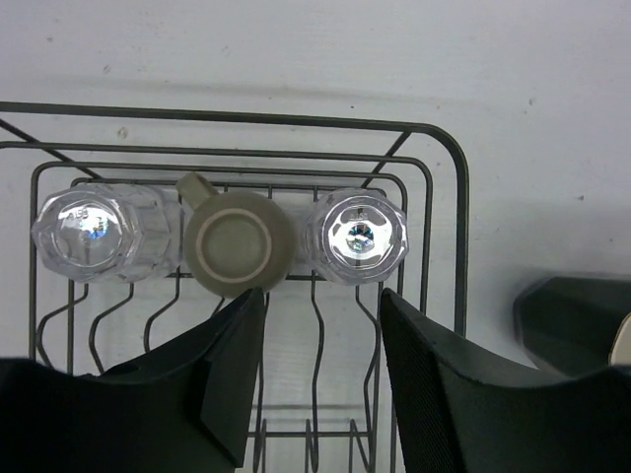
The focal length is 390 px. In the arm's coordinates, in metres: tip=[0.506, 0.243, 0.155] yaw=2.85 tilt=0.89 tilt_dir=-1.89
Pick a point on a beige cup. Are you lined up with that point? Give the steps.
Beige cup: pixel (240, 236)
Going straight down, the gripper lands at: (316, 276)
Offset right in the picture ≈ -0.041 m
Offset up in the picture ≈ 0.022 m
Picture right, in the arm's axes = (cos(yaw), sin(yaw)) = (cos(2.85), sin(2.85)) = (-0.958, 0.287)
Picture up, in the arm's axes = (-sin(yaw), cos(yaw)) = (-0.287, -0.958)
Move = offset right * picture right + offset up * picture up = -0.041 * (-0.958, 0.287) + 0.022 * (-0.287, -0.958) = (0.033, -0.033) m
Goal = tip + move = (0.506, 0.243) + (0.033, -0.033) = (0.539, 0.210) m
Distance to move = sqrt(0.033^2 + (-0.033)^2) = 0.047 m
Lined up (within 0.02 m)? 0.047 >= 0.02, so no
